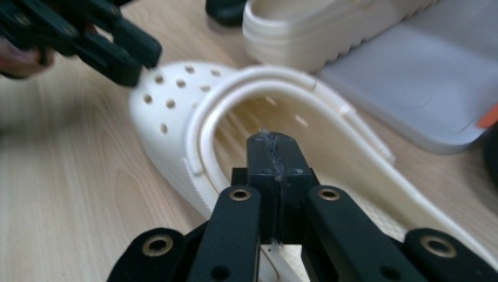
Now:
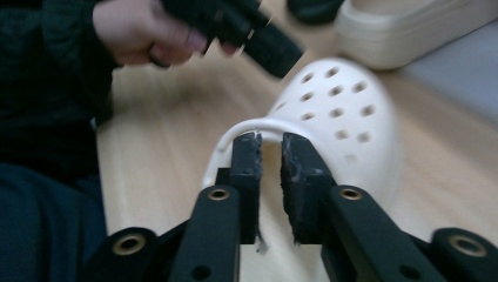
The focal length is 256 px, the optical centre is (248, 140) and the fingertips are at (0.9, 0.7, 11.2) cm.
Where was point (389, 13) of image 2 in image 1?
[288, 16]
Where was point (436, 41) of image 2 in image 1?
[345, 44]
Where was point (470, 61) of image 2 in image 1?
[378, 65]
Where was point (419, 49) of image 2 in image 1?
[327, 54]
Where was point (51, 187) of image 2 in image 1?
out of view
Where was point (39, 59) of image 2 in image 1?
out of view
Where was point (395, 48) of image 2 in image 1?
[300, 53]
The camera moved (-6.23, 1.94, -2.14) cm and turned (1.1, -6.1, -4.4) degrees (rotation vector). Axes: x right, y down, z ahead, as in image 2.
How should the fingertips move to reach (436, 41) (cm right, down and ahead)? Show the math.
In image 1: (345, 44)
Lens distortion: small
With the camera's turn undone = (345, 44) rotated by (-1.1, 6.1, 4.4) degrees = (384, 54)
Shift in x = 384 - 436 = -52 px
Pixels from centre = 384 - 248 = 136 px
Depth = (focal length · move right - pixels from centre · move ahead) / shift = (256 · (-6.23) - 136 · (-2.14)) / (-52) = (-1594.88 - (-291.04)) / (-52) = -1303.84 / (-52) = 25.1 cm
Right of the camera ≈ 18.7 cm
Down from the camera ≈ -9.8 cm
From the fingertips = (right, down, depth) - fingertips = (18.7, -9.8, 25.1) - (0.9, 0.7, 11.2) = (17.8, -10.5, 13.9) cm
Between the fingers? no
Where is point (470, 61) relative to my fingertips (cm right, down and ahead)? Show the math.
In image 1: (378, 65)
Lens distortion: small
With the camera's turn undone = (378, 65) rotated by (-1.1, 6.1, 4.4) degrees = (419, 78)
Shift in x = 419 - 470 = -51 px
Pixels from centre = 419 - 248 = 171 px
Depth = (focal length · move right - pixels from centre · move ahead) / shift = (256 · (-6.23) - 171 · (-2.14)) / (-51) = (-1594.88 - (-365.94)) / (-51) = -1228.94 / (-51) = 24.1 cm
Right of the camera ≈ 21.1 cm
Down from the camera ≈ -7.6 cm
From the fingertips = (right, down, depth) - fingertips = (21.1, -7.6, 24.1) - (0.9, 0.7, 11.2) = (20.2, -8.3, 12.9) cm
Between the fingers? no
